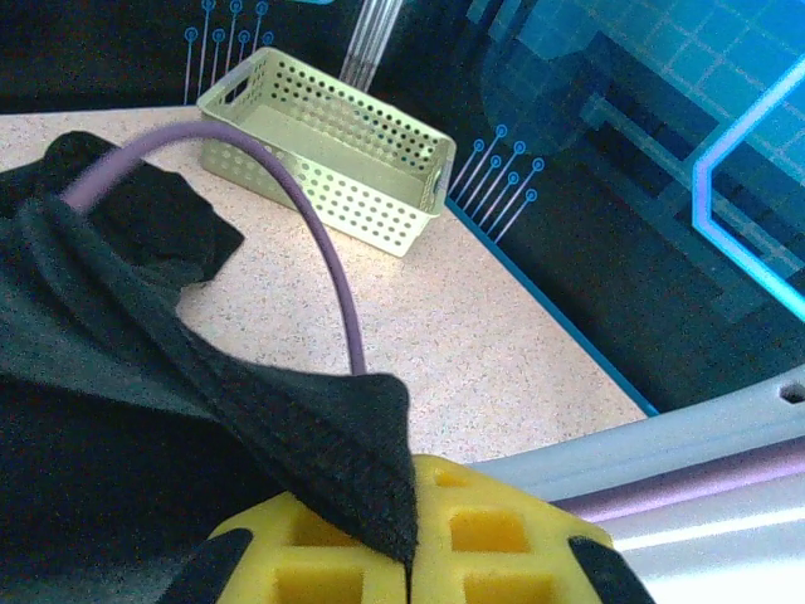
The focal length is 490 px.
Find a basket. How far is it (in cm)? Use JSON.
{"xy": [370, 166], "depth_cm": 72.0}
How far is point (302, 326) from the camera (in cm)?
49.7
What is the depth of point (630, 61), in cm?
55.0
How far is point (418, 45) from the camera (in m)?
0.733
